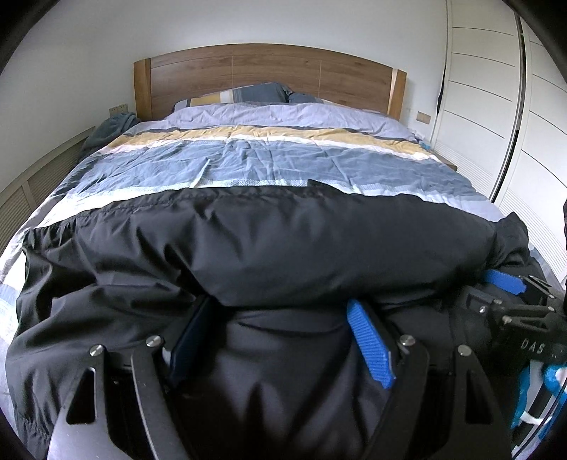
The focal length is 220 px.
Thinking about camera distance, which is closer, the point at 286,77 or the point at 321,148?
the point at 321,148

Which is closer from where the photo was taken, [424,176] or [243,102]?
[424,176]

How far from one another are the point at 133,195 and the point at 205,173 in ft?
0.589

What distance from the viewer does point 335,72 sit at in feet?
3.510

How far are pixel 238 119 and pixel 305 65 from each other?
0.635m

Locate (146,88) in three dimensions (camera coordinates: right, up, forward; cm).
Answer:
(-85.8, 95.5, 94.0)

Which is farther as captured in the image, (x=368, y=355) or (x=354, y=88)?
(x=354, y=88)

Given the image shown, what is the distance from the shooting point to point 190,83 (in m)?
1.003

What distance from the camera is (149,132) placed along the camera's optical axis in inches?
31.80

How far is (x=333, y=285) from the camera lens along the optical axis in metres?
0.103

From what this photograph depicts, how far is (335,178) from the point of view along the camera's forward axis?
1.657 feet

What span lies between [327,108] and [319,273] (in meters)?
1.137

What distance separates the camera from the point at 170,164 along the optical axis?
523 millimetres

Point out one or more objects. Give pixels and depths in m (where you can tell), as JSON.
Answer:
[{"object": "wooden headboard", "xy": [269, 74], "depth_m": 1.054}, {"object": "large black padded jacket", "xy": [284, 241]}, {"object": "low beige cabinet", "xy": [35, 170]}, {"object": "dark cloth", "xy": [113, 124], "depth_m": 0.887}]

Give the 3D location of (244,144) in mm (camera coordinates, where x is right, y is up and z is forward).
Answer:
(-114, 297, 640)

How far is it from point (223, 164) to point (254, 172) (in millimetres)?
93

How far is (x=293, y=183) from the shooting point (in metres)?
0.459

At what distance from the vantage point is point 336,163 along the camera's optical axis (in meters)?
0.597
